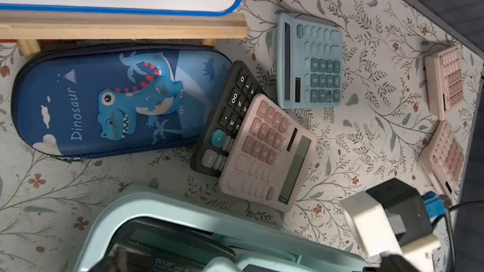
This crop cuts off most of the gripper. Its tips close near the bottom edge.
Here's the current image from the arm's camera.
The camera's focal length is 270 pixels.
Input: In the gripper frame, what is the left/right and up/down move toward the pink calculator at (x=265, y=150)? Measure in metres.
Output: Go 0.023 m to the right and 0.104 m down.
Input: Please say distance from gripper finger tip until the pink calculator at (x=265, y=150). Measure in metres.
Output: That's about 0.251 m.
